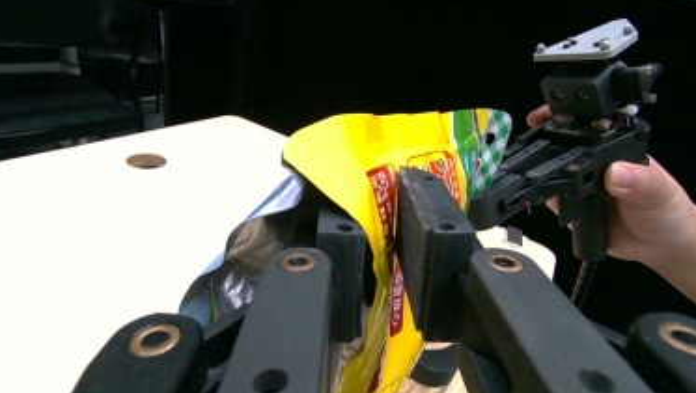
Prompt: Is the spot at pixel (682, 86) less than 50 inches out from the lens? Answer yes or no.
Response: Yes.

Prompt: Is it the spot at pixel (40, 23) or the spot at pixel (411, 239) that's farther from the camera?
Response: The spot at pixel (40, 23).

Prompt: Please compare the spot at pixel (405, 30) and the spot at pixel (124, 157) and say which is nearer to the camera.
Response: The spot at pixel (124, 157).

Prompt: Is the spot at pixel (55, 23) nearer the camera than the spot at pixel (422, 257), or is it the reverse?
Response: The spot at pixel (422, 257).

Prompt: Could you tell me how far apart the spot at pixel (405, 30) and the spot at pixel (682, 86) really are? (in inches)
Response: Approximately 26.8 inches.

